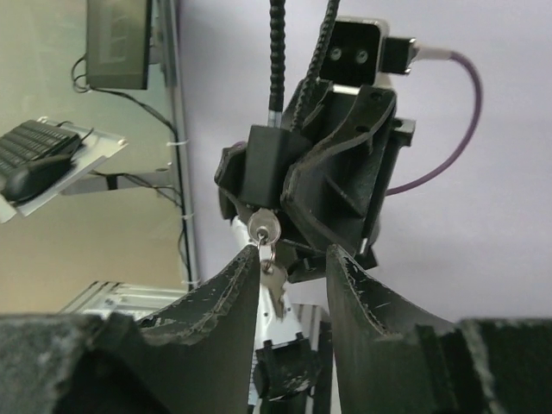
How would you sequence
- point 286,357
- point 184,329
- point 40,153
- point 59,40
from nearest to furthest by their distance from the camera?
point 184,329 < point 286,357 < point 40,153 < point 59,40

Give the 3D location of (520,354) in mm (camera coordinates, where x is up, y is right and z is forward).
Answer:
(-13, 21, 31)

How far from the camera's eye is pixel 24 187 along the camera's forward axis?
52.4cm

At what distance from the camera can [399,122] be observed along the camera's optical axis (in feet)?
0.729

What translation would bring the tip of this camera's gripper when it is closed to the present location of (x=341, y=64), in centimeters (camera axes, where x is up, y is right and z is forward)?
(11.4, 3.7, 9.8)

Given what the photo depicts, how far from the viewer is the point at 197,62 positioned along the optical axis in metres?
0.729

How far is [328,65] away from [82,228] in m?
0.936

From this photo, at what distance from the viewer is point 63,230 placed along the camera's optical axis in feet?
3.318

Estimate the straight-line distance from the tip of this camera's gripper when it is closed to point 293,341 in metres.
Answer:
0.397

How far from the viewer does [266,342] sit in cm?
50.0

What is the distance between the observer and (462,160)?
699 mm

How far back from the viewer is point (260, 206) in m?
0.139

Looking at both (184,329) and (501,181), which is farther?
(501,181)

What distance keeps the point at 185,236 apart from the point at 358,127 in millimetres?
691

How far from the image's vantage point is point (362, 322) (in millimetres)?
73

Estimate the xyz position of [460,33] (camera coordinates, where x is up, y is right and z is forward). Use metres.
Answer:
(0.304, 0.322, 0.628)

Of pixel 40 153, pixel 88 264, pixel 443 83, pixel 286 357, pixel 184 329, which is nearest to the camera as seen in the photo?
pixel 184 329

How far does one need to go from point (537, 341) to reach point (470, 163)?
2.495 feet

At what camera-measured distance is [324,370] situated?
2.236 ft

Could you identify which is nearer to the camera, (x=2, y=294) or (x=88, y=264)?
(x=88, y=264)

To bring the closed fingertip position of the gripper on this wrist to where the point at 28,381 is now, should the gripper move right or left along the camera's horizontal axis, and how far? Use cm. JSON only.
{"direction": "left", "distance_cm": 2.8}

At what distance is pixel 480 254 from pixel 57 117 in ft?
3.269

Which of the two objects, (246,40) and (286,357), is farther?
(246,40)

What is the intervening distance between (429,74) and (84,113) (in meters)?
0.731

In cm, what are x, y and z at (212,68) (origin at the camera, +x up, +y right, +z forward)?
(27.0, -12.3, 72.8)

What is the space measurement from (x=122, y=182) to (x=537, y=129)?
80.5 centimetres

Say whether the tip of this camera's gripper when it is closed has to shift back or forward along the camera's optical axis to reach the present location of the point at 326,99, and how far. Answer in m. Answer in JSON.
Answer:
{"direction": "forward", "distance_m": 0.075}
